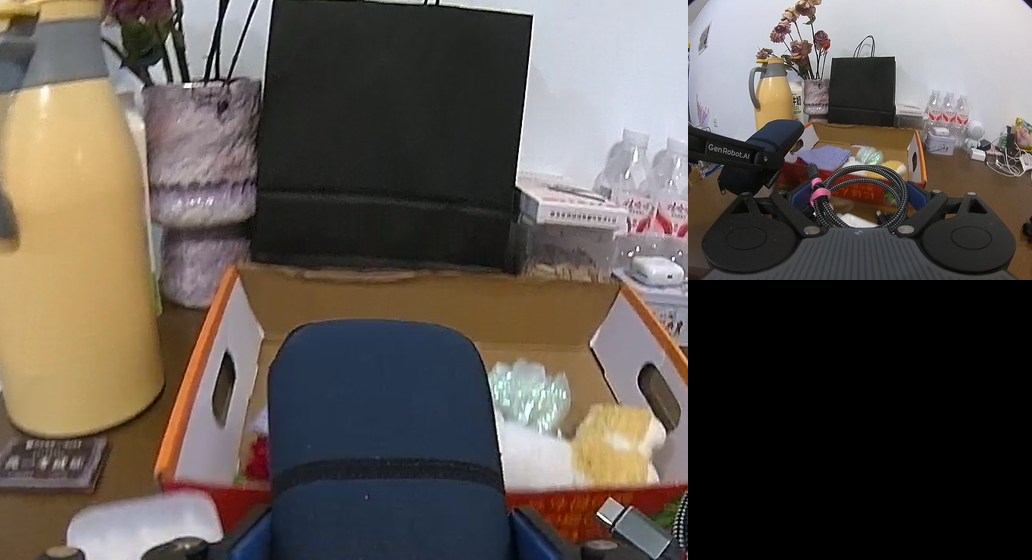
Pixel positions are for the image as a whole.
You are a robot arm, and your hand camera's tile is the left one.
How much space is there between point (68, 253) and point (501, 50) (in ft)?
1.346

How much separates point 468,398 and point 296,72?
0.459 metres

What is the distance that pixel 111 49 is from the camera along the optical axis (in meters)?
0.501

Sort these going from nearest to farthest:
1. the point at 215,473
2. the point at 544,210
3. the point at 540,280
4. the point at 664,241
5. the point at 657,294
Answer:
the point at 215,473, the point at 540,280, the point at 544,210, the point at 657,294, the point at 664,241

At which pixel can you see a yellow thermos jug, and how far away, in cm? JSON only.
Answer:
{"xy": [62, 239], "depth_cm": 34.4}

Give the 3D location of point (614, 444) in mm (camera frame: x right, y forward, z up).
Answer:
(156, 294, -91)

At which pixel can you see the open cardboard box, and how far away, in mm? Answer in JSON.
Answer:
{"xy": [206, 363], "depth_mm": 344}

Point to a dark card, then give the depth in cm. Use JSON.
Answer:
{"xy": [47, 462], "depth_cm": 35.0}

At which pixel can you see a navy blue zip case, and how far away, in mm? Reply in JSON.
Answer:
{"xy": [384, 480], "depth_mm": 129}

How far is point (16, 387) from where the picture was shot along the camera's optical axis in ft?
1.226

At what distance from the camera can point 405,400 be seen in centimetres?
14.5

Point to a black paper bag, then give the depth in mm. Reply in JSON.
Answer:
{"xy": [394, 131], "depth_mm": 545}

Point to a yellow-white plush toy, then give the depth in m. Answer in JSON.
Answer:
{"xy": [614, 436], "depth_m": 0.302}

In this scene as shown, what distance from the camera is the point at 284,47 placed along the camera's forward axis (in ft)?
1.729

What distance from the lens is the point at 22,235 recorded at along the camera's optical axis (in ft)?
1.083

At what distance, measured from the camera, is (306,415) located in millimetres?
145

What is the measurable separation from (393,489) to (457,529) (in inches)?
0.71

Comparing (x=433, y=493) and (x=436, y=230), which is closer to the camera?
(x=433, y=493)

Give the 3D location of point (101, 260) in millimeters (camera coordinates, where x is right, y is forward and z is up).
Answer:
(-166, 370, 18)

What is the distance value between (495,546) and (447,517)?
0.014 meters

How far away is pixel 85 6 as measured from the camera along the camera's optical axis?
1.095 ft

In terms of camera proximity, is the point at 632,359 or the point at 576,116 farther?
the point at 576,116

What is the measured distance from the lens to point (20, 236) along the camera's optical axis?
12.98 inches
